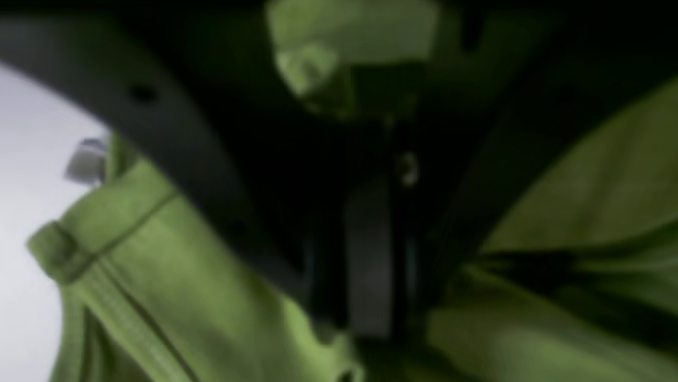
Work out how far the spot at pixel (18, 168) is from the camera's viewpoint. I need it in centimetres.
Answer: The depth is 15.8 centimetres.
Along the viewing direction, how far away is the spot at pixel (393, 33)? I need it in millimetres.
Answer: 137 millimetres, roughly.
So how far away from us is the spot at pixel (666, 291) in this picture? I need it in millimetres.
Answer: Close to 129 millimetres.
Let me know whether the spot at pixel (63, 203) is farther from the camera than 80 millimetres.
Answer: Yes.
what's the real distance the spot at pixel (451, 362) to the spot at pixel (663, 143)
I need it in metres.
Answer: My estimate is 0.070 metres.
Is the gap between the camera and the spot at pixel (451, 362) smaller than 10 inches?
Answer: Yes.
